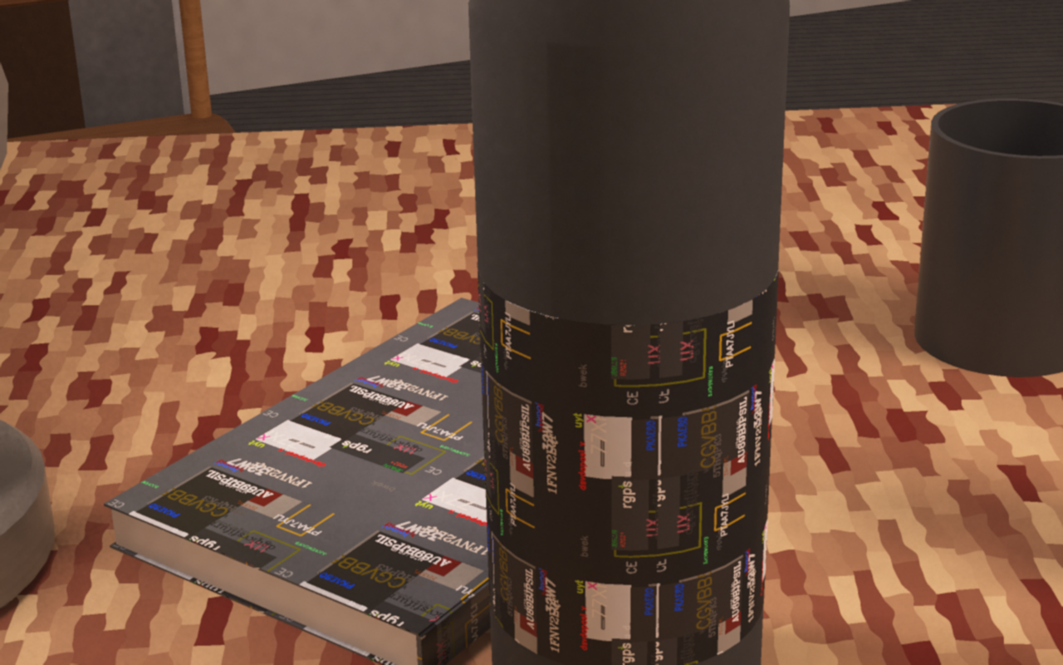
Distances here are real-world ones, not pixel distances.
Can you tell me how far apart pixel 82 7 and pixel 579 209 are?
2698 millimetres

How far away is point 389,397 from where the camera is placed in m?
0.73

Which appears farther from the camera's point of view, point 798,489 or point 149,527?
point 798,489

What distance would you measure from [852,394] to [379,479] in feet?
0.73

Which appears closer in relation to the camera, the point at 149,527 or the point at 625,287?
the point at 625,287

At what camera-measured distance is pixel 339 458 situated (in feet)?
2.26

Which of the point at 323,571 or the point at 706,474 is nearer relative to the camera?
the point at 706,474

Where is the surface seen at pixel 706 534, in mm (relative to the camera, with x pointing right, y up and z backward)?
(51, -58, -512)

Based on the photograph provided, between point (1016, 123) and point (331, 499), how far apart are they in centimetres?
37.0

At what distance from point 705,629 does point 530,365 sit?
0.10 metres

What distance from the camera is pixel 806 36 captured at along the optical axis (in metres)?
4.35

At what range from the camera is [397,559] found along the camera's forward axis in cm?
62.3

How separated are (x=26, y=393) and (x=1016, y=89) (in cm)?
346.0

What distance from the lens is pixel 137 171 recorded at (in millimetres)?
1044

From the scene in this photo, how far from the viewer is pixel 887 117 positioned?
3.626ft

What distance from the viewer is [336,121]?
383.0 centimetres

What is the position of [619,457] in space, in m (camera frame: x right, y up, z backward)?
(0.025, -0.035, -0.495)

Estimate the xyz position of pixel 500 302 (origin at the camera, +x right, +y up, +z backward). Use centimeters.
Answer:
(-0.9, 0.8, -49.6)

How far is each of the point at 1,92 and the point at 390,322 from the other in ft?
0.95

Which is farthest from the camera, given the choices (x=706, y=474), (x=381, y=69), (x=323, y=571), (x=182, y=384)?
(x=381, y=69)

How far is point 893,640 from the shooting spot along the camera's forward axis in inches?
23.88

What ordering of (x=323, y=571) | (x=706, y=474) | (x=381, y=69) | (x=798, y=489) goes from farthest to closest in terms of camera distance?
(x=381, y=69), (x=798, y=489), (x=323, y=571), (x=706, y=474)

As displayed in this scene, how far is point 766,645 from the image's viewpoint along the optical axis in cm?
60.6
